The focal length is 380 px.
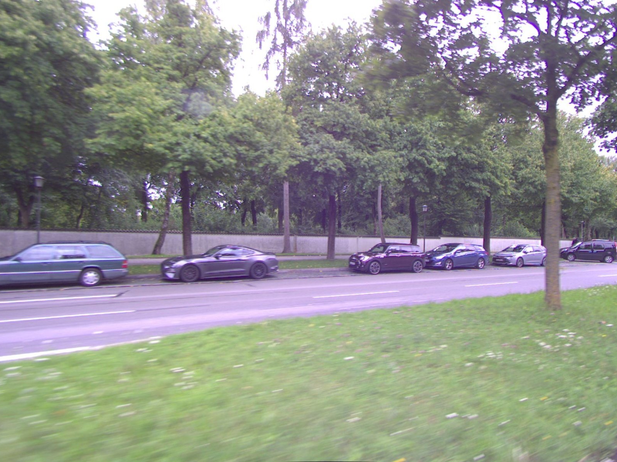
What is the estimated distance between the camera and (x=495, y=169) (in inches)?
889

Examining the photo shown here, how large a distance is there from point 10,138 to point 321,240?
23321mm

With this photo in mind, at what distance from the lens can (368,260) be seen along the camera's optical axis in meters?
18.5

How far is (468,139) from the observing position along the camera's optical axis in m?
6.20

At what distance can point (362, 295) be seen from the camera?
9.80 metres

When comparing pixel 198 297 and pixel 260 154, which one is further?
pixel 260 154

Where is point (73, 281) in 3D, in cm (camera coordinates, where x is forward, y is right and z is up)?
(1375, -812, -168)

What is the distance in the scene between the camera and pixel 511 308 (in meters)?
6.05

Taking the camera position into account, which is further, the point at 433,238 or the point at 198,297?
the point at 433,238

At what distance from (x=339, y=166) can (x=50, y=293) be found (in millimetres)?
11637

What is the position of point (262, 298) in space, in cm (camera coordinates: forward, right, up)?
(937, -111, -159)

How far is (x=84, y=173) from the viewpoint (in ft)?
102

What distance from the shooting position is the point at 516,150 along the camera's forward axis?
25.6 m

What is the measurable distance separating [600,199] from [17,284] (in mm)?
38453

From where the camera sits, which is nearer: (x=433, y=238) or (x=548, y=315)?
(x=548, y=315)

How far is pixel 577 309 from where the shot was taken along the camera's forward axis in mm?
5875

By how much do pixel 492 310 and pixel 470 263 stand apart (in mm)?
18604

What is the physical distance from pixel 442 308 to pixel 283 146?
414 inches

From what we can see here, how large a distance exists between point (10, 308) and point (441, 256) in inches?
733

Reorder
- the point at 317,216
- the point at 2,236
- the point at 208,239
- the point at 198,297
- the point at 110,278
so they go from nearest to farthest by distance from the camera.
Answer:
the point at 198,297
the point at 110,278
the point at 2,236
the point at 208,239
the point at 317,216

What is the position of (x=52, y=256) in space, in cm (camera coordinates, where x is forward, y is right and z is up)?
(1302, -836, -79)

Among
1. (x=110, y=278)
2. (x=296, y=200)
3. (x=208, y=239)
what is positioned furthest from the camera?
(x=296, y=200)

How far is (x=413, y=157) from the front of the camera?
21008 millimetres
